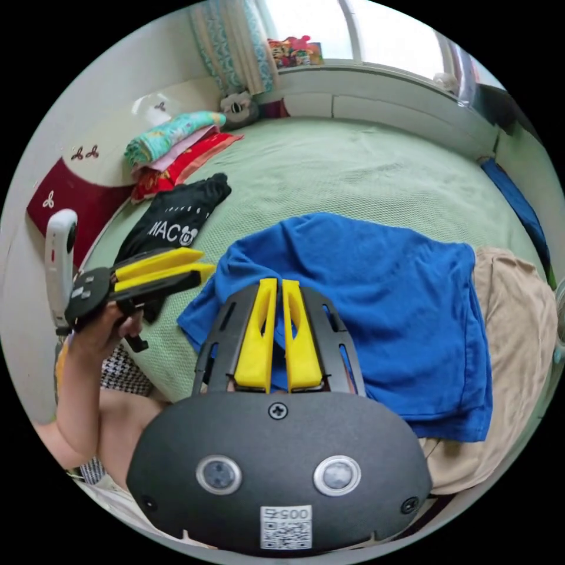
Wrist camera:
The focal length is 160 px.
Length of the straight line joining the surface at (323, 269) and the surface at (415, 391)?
9.1 in.

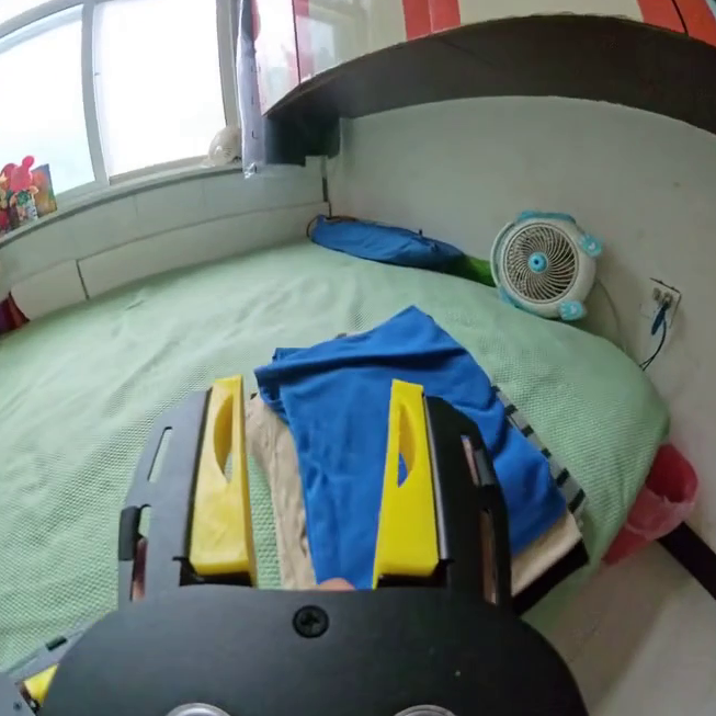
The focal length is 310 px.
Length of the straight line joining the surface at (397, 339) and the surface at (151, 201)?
60.3 in.

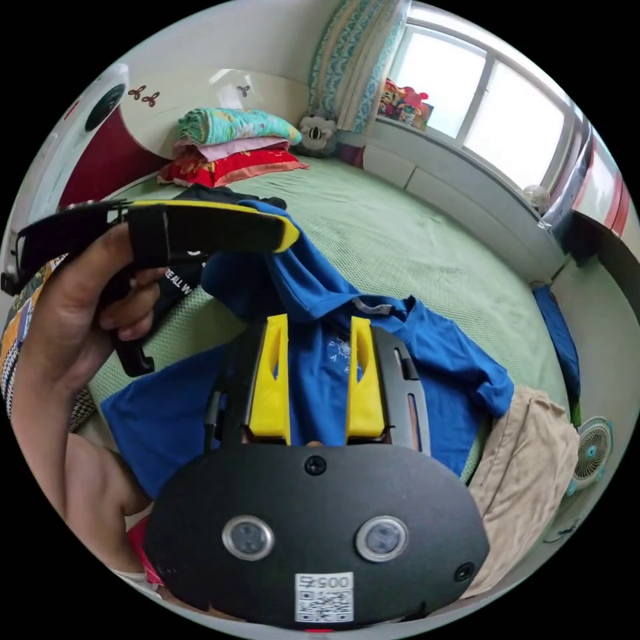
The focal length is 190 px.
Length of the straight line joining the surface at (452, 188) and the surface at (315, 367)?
59.9 in.

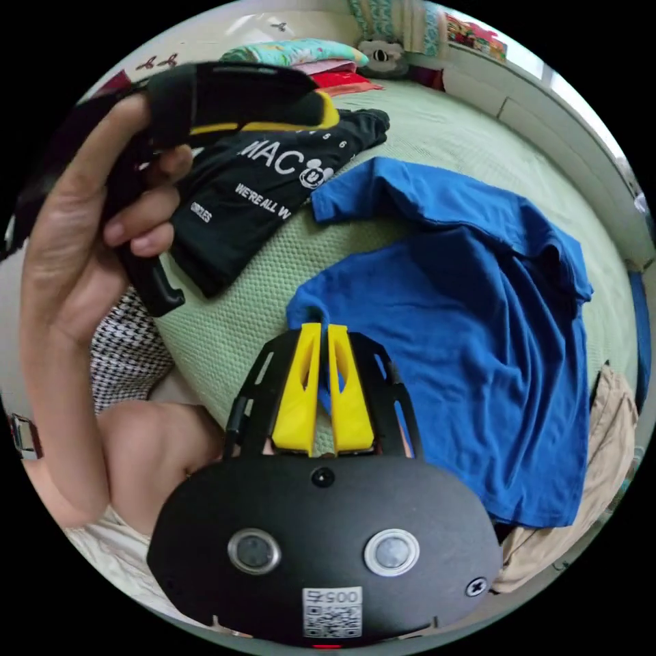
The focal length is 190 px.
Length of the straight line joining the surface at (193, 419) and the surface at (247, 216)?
13.8 in.

